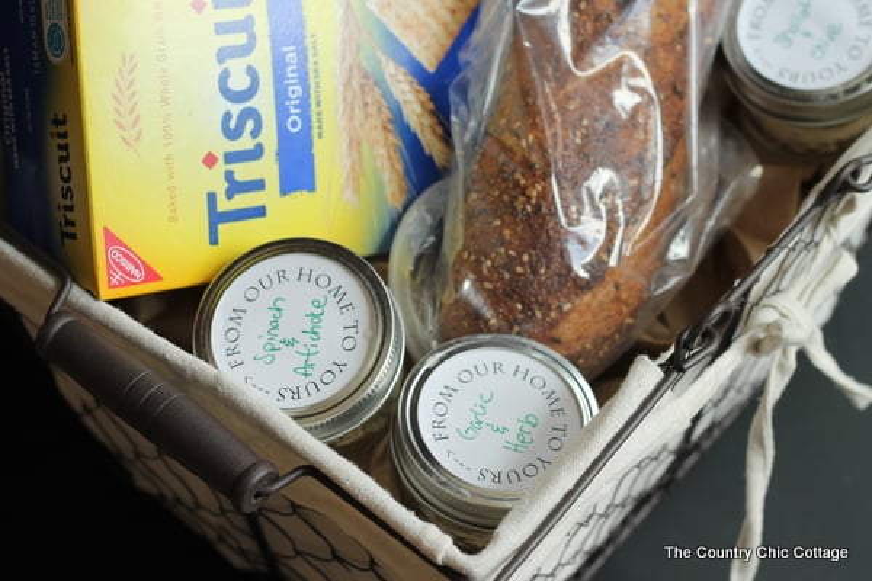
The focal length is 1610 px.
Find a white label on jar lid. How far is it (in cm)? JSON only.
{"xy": [496, 417], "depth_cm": 55.9}
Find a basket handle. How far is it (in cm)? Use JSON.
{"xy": [156, 410], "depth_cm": 51.4}
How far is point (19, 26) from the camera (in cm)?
59.3
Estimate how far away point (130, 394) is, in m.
0.519
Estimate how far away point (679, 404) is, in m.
0.529
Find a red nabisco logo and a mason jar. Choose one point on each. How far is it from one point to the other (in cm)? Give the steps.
Red nabisco logo: at (125, 263), depth: about 59.2 cm
Mason jar: at (307, 337), depth: about 58.0 cm
Offset in the image plane: about 7.3 cm
Depth offset = 59.2 - 58.0 = 1.2 cm
Total distance = sqrt(offset in the image plane^2 + depth offset^2) = sqrt(7.3^2 + 1.2^2) = 7.4 cm
